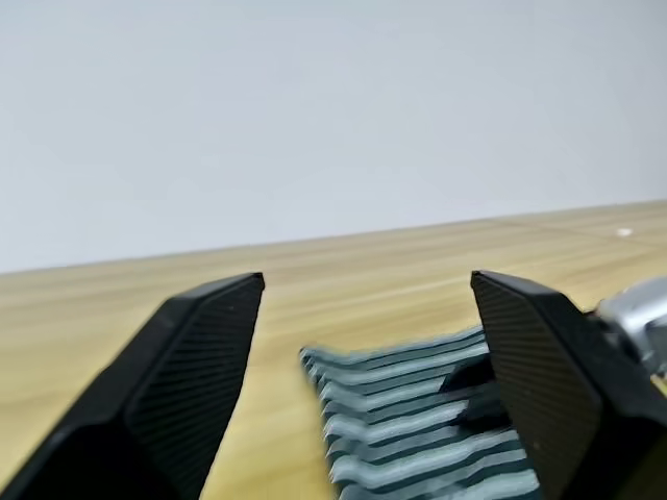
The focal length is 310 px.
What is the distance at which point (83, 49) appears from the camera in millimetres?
518

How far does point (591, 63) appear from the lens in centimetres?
83.9

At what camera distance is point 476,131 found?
806 millimetres

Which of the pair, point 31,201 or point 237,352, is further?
point 31,201

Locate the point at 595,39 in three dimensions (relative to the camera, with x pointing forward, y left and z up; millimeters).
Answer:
(823, -680, 613)

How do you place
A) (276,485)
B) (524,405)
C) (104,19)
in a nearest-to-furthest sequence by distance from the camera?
(524,405) → (276,485) → (104,19)

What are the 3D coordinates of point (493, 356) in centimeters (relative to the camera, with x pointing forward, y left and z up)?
(8.6, -4.2, -2.4)

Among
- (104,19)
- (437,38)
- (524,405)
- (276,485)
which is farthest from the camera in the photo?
(437,38)

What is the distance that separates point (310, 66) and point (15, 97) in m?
0.508

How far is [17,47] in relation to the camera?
489 millimetres

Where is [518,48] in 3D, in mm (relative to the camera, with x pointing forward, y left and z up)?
(774, -440, 544)

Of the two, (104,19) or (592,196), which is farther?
(592,196)

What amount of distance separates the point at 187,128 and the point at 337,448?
2.003 ft

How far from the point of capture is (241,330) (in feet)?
0.278

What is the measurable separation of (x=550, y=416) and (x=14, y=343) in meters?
0.536

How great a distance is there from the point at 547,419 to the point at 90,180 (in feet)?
2.413

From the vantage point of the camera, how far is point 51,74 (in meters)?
0.514

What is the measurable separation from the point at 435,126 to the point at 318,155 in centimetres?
30.6

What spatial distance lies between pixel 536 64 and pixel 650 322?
0.865m

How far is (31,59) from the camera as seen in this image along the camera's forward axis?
0.500m

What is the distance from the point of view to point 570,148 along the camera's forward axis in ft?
2.950

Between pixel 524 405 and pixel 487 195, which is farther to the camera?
pixel 487 195

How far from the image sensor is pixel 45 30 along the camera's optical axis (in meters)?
0.495
